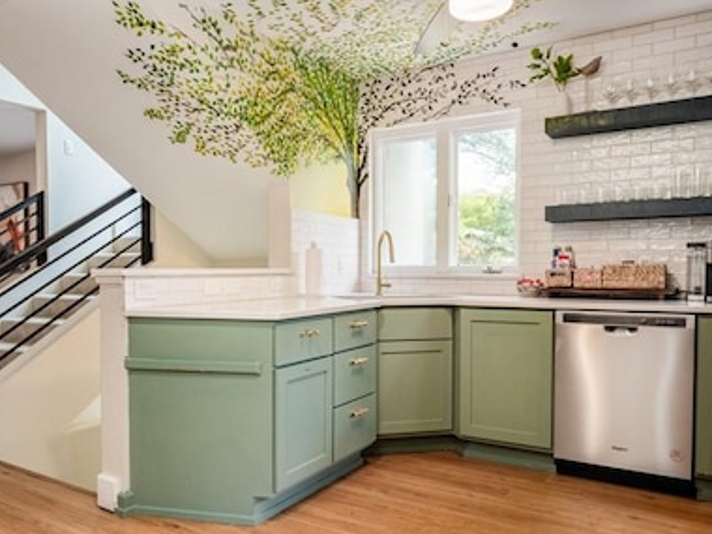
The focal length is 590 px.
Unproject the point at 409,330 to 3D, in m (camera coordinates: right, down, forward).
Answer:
(0.29, 0.36, 3.34)

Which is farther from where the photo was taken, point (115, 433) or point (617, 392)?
point (617, 392)

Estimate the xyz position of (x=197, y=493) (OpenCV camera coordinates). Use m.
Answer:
(-0.67, 0.96, 2.39)

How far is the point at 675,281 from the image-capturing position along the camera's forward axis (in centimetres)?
345

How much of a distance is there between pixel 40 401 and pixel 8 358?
2.51 ft

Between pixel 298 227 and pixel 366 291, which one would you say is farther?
pixel 366 291

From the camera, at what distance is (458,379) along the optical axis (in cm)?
336

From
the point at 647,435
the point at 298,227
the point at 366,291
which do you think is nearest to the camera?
the point at 647,435

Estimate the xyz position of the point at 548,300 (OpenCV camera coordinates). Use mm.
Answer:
(995, 184, 3231)

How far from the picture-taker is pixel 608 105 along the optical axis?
362 cm

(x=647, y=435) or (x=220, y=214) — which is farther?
(x=220, y=214)

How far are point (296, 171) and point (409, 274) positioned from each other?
111 centimetres

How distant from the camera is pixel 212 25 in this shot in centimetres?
308

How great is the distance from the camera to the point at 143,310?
2426 millimetres

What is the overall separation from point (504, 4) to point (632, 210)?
5.25ft

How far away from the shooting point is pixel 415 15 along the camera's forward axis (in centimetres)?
334

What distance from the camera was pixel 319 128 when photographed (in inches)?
157

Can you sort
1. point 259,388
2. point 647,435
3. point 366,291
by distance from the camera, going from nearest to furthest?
point 259,388 < point 647,435 < point 366,291

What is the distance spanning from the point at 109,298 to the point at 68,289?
7.07 ft

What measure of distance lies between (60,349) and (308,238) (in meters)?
1.74

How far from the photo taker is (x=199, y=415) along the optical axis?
7.84 feet

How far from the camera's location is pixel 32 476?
289 centimetres

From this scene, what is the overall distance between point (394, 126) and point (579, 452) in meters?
2.45
